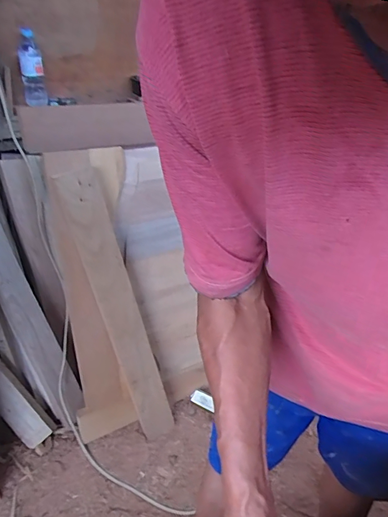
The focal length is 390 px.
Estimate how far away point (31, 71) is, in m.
1.10
